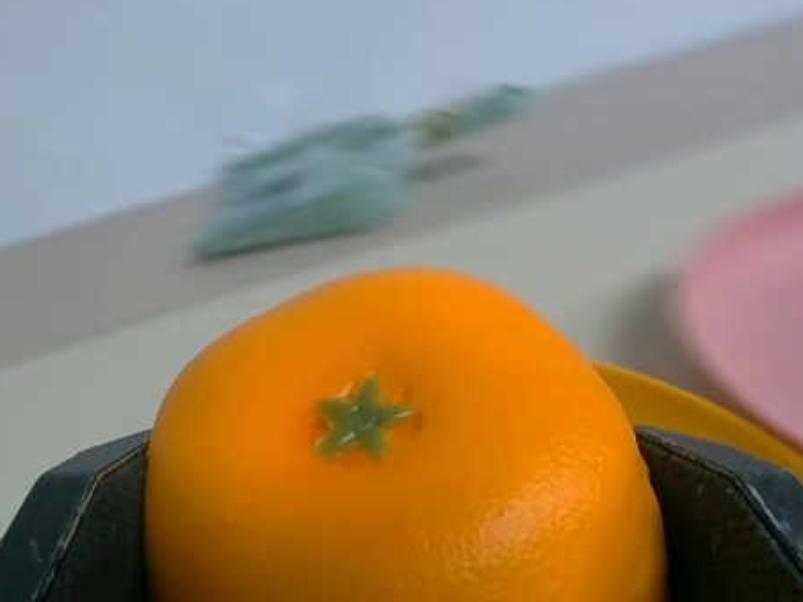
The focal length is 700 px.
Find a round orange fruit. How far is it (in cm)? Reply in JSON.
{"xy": [405, 549], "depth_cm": 6.9}
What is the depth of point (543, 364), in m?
0.083
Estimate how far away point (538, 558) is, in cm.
6.9
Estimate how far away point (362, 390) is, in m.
0.083
